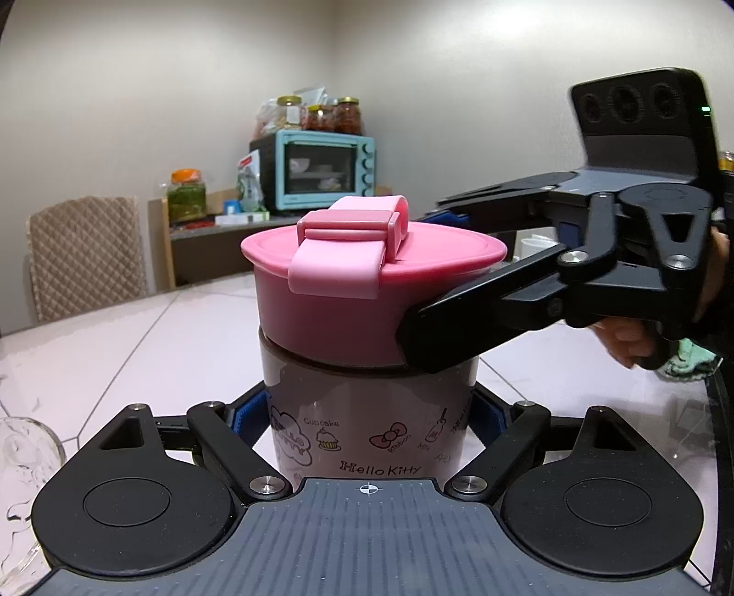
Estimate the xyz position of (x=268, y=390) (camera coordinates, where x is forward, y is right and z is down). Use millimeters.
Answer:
(111, -35, 30)

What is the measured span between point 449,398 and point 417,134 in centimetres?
125.4

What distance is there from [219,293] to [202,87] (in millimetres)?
1052

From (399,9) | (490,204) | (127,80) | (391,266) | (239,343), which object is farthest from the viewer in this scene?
(399,9)

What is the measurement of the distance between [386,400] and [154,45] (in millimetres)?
1482

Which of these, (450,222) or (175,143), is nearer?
(450,222)

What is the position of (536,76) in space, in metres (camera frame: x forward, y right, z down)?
(0.789, 0.511, -0.688)

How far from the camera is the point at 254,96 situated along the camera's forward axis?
1.181 meters

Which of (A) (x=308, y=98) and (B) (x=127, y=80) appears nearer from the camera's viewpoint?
(B) (x=127, y=80)

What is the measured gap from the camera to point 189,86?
989 mm

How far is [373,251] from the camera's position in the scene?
0.266 feet

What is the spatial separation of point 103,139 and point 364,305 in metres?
1.330

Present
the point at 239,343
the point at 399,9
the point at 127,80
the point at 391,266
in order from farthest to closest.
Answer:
1. the point at 399,9
2. the point at 127,80
3. the point at 239,343
4. the point at 391,266

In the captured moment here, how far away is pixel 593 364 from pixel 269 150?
1136 millimetres

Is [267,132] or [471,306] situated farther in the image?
[267,132]

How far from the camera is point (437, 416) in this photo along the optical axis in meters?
0.095

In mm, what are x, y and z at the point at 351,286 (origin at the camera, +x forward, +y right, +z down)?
(77, -4, -3)

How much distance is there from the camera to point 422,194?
1.207 meters

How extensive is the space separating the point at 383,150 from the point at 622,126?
127.8 centimetres

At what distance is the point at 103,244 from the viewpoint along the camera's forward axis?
0.840 m

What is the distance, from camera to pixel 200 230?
0.868 m

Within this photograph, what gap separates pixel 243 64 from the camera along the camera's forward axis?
3.602 feet

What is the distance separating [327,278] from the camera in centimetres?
7.8
